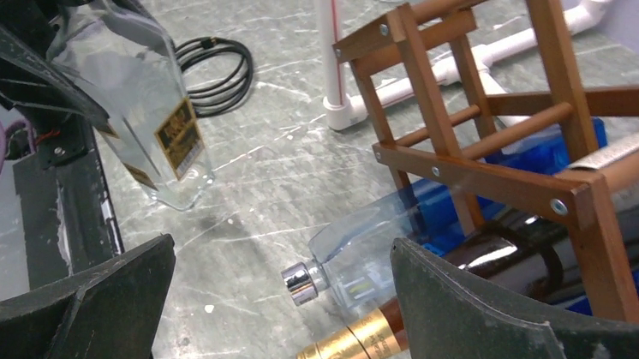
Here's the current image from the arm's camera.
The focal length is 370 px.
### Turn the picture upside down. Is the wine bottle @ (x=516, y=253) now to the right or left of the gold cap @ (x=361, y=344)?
Left.

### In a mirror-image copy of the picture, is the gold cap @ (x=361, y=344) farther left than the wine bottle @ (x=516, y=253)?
No.

